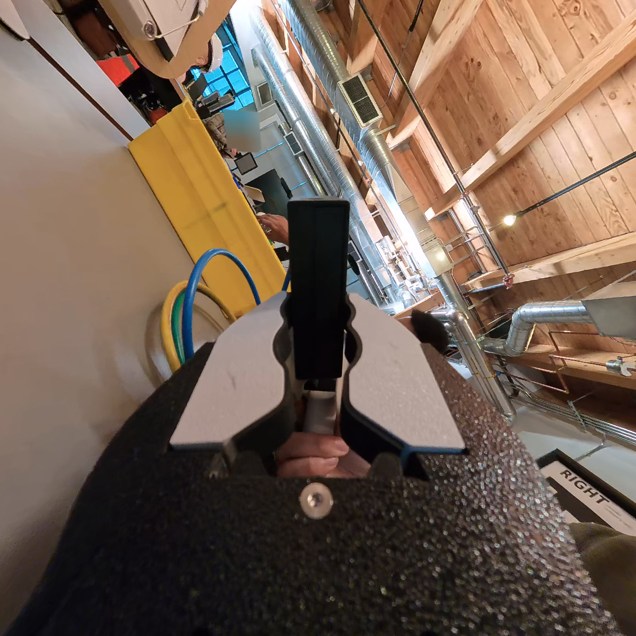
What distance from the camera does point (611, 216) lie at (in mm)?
2280

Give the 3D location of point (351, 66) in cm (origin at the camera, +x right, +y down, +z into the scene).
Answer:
(49.1, -366.6, 389.3)

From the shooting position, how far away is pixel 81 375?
0.405 ft

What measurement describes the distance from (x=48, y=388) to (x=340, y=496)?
0.414 ft

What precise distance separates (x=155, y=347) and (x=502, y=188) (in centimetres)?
401.2

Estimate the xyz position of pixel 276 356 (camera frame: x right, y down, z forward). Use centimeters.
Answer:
(-1.3, 1.3, 8.7)

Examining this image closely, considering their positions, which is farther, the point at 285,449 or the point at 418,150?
the point at 418,150

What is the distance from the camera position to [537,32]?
2.117 meters

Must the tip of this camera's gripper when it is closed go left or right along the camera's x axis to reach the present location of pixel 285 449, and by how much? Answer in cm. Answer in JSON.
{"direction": "left", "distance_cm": 2.4}

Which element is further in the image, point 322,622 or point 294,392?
point 294,392

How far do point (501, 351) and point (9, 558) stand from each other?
4.042 meters

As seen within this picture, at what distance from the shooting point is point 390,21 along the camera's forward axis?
336.3 centimetres

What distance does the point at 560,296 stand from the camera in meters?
3.112

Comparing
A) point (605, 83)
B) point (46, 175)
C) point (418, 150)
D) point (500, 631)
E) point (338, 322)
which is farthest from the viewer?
point (418, 150)

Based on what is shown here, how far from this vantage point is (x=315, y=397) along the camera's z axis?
0.222 metres

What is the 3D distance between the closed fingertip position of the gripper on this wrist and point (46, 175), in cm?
19.6

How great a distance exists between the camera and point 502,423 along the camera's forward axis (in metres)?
0.067

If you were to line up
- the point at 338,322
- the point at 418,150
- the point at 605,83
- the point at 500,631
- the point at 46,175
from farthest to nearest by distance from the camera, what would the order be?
the point at 418,150 → the point at 605,83 → the point at 46,175 → the point at 338,322 → the point at 500,631

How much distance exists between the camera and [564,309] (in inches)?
88.59

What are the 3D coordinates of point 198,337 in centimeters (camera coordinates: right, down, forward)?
(-11.7, 1.9, 26.3)

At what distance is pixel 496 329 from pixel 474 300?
0.576 metres

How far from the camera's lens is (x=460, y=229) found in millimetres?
4045

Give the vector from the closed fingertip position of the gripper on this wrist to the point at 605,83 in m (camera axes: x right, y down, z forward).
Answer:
(2.065, -1.675, 1.776)

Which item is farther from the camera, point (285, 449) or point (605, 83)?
point (605, 83)

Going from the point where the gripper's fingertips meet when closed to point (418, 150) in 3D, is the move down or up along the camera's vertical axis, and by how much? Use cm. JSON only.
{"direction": "up", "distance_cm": 255.9}

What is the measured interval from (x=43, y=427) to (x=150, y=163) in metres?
0.374

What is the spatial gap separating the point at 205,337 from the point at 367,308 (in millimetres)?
213
